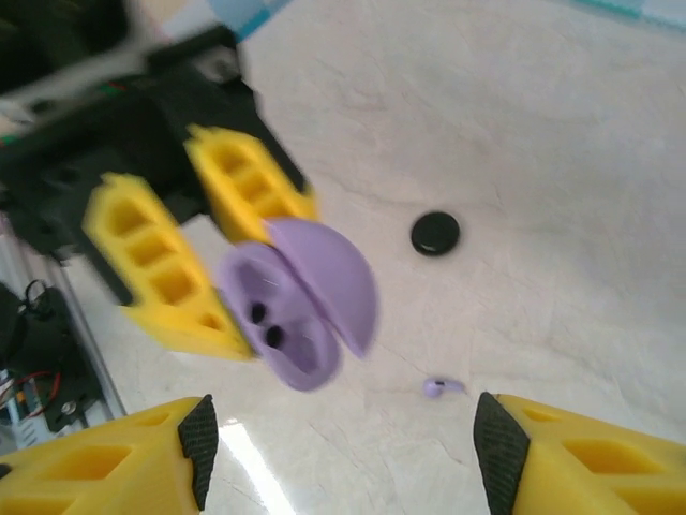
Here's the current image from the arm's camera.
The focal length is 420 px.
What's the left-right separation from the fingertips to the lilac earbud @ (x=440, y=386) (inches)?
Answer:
3 inches right
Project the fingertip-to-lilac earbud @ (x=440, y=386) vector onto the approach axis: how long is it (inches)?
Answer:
8 inches
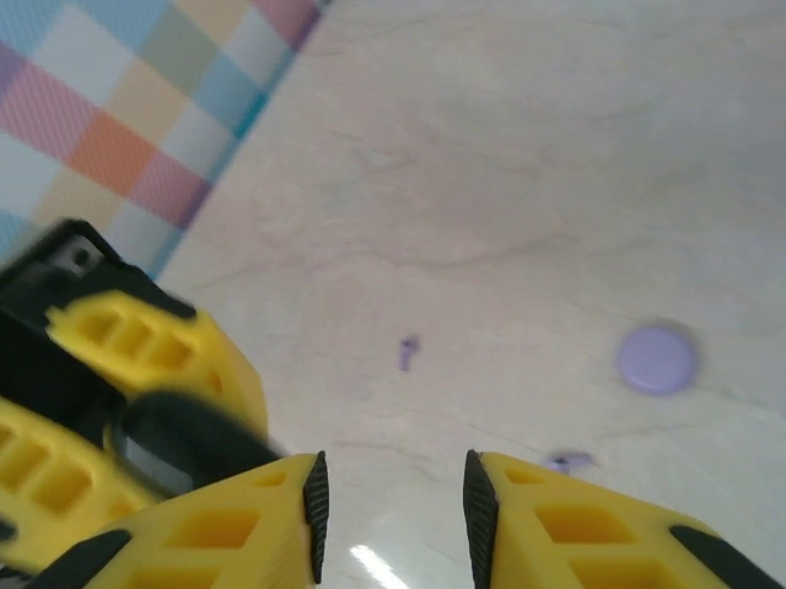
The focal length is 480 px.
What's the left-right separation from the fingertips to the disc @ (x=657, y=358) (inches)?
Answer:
7 inches right
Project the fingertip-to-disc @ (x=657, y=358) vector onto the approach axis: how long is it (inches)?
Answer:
9 inches
